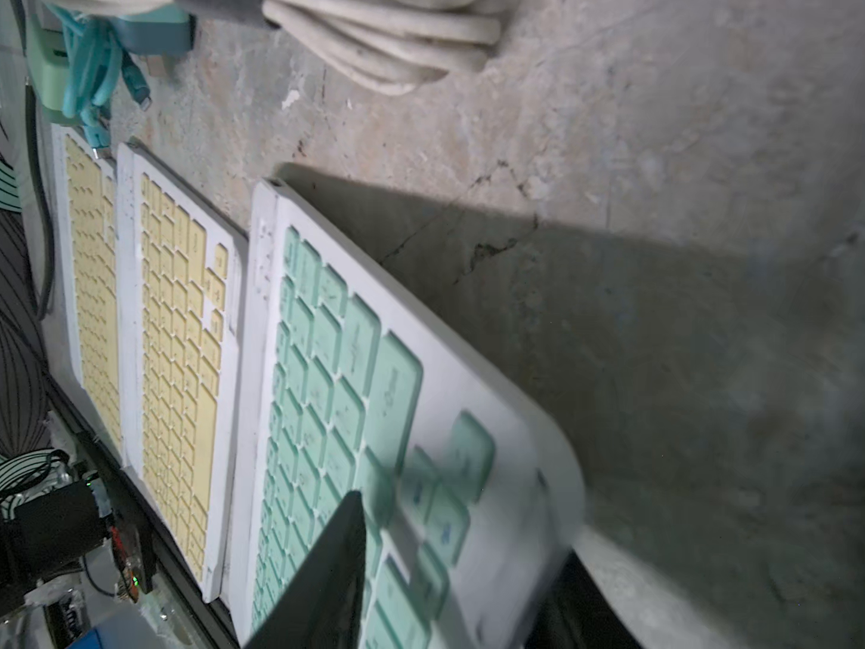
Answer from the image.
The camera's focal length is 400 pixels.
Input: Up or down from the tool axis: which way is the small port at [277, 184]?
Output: Up.
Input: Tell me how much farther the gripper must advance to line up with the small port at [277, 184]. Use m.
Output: Roughly 0.086 meters.
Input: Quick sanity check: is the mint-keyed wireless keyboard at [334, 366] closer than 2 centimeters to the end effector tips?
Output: No.
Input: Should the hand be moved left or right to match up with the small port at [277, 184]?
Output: Left.
